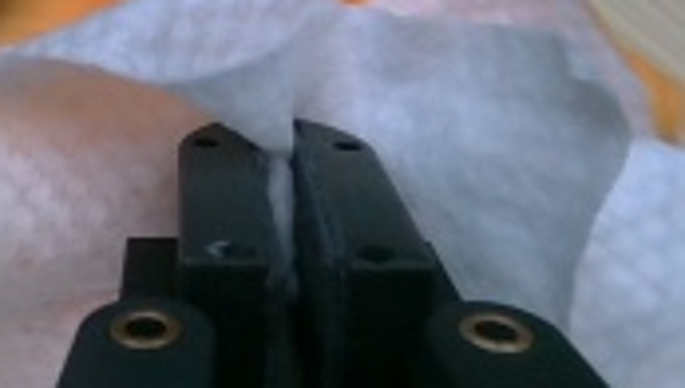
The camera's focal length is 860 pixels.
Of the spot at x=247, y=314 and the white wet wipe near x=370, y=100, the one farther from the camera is the white wet wipe near x=370, y=100.
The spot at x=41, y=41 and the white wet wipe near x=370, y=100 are five centimetres apart.
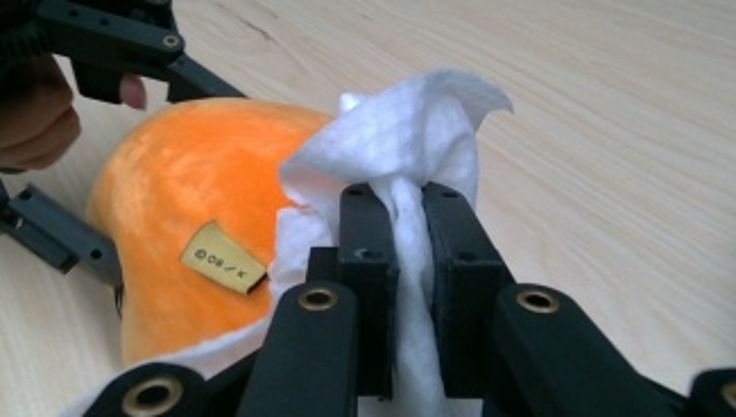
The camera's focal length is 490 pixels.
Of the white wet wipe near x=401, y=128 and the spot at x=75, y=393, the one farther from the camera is the spot at x=75, y=393.
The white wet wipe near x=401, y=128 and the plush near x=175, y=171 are six centimetres apart.
